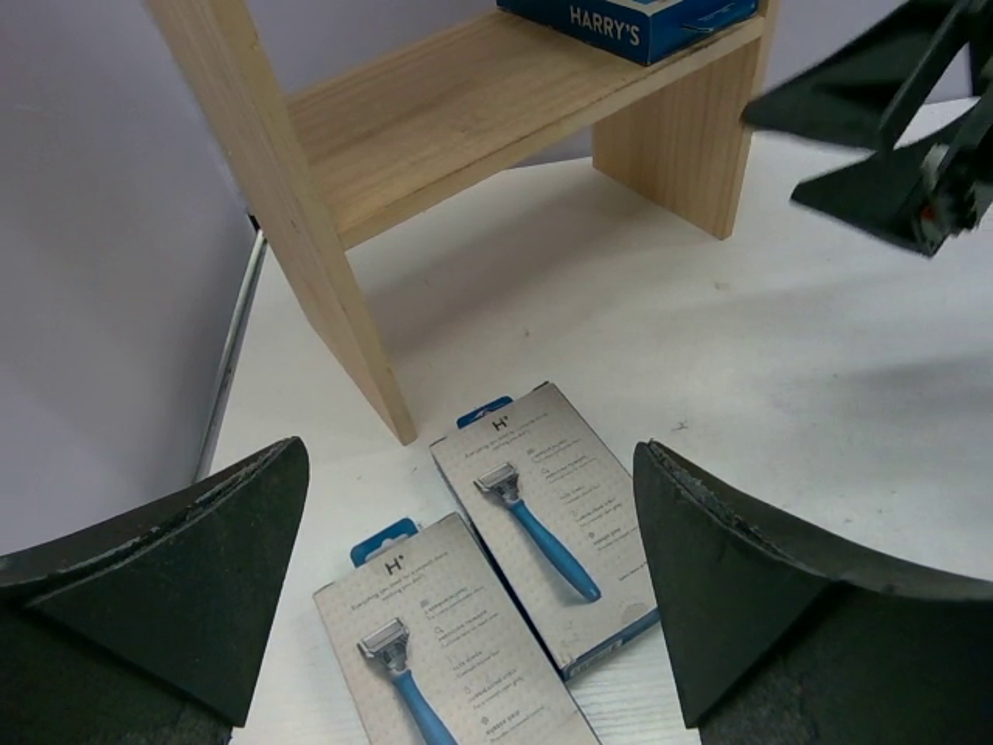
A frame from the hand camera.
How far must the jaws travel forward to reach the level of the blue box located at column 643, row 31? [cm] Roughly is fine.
~37 cm
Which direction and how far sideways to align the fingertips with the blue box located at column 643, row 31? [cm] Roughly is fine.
Right by 10 cm
